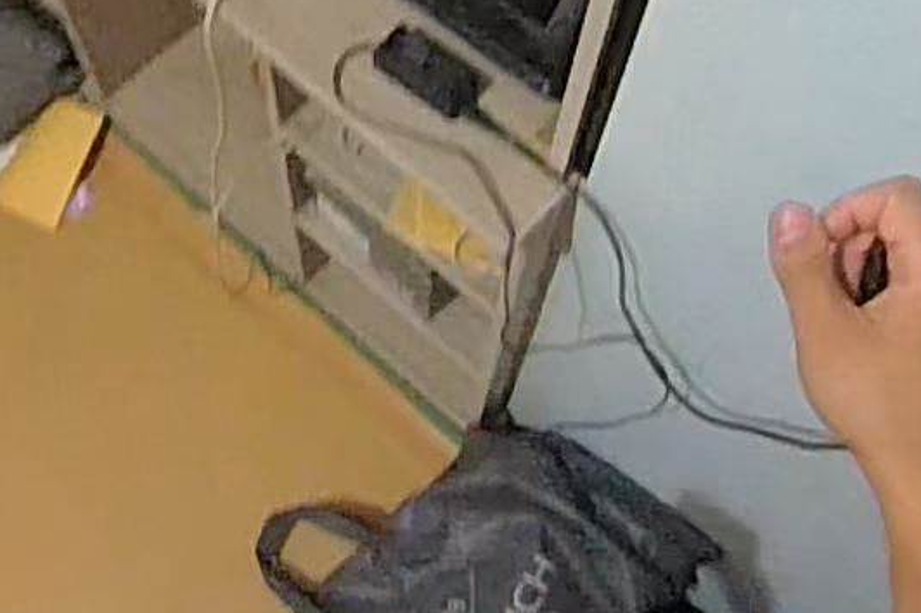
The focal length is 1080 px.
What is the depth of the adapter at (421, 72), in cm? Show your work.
Opposite edges: (381, 41), (479, 108)
Actual size ~ 11.1 cm
Size in pixels = sqrt((479 - 381)**2 + (108 - 41)**2) = 119 px
Distance from the camera = focal length * actual size / size in pixels = 1080 * 11.1 / 119 = 100.7 cm
